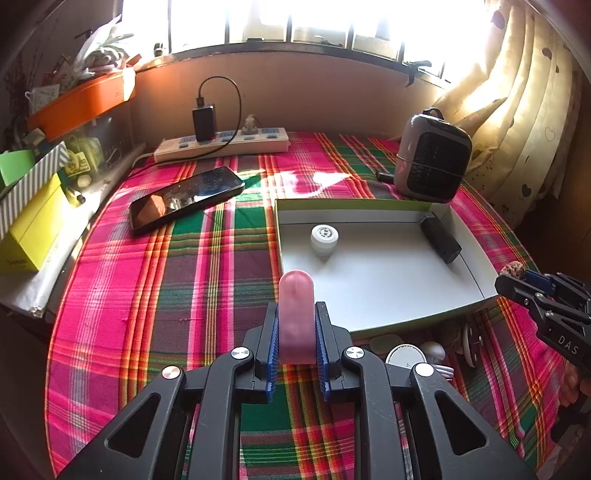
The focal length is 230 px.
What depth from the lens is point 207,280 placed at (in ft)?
0.657

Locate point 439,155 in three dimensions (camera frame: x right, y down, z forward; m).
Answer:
(0.204, -0.136, 0.255)

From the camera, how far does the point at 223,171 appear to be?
12.11 inches

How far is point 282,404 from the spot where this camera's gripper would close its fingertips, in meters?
0.075

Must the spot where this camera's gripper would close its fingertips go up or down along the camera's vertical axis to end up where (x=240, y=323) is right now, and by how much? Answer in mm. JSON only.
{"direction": "down", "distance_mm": 24}

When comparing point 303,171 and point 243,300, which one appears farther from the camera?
point 303,171

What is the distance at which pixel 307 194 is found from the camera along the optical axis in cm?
29.9

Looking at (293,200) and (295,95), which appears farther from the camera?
(295,95)

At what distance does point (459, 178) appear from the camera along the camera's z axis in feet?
0.889

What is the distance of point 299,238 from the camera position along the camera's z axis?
0.786ft

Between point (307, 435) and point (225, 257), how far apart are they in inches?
6.90

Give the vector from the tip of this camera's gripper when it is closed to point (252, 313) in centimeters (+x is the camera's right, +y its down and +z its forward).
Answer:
(-3.6, 1.7, 5.2)

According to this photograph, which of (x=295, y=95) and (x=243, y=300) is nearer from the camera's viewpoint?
(x=243, y=300)

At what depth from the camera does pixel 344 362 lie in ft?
0.245

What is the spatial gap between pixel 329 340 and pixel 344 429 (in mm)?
103

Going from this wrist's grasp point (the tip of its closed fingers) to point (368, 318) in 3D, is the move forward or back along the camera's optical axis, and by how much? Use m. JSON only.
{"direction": "forward", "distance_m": 0.053}

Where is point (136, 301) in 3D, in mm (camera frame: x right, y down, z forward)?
(-152, 48, 176)

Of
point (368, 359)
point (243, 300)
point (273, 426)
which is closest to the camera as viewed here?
point (368, 359)

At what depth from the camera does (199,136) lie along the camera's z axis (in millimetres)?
351

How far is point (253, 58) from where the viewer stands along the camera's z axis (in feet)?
1.177

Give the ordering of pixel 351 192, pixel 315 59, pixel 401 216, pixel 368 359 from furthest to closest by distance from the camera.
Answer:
pixel 315 59
pixel 351 192
pixel 401 216
pixel 368 359

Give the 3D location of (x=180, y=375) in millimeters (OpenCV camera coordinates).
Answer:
(-39, 42, 62)

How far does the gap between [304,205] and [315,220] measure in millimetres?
26

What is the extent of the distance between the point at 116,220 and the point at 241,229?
192mm

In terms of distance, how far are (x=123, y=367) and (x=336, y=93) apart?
60.7cm

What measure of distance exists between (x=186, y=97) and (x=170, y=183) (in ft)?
0.883

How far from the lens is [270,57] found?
14.19 inches
